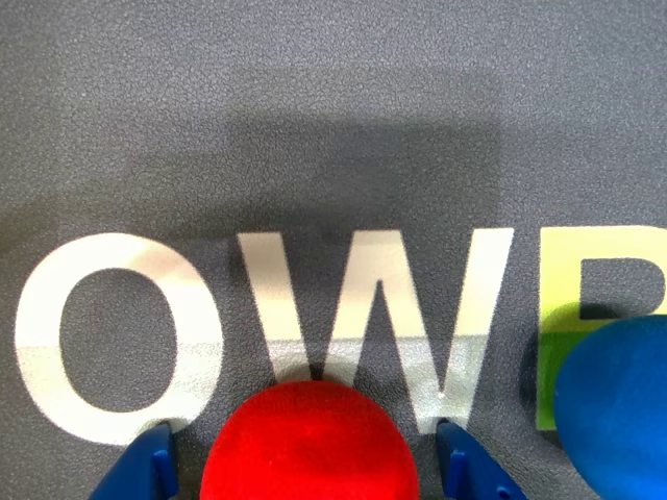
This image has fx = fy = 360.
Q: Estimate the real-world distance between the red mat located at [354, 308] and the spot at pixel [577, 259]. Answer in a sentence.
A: No red mat in view, so I can't say.
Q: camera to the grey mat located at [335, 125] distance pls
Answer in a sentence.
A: I'd say 65 mm.
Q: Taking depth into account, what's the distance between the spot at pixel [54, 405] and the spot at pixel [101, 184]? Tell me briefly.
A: Around 42 mm, point to point.
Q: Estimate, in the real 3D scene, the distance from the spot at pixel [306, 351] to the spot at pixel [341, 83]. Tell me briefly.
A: Close to 49 mm.
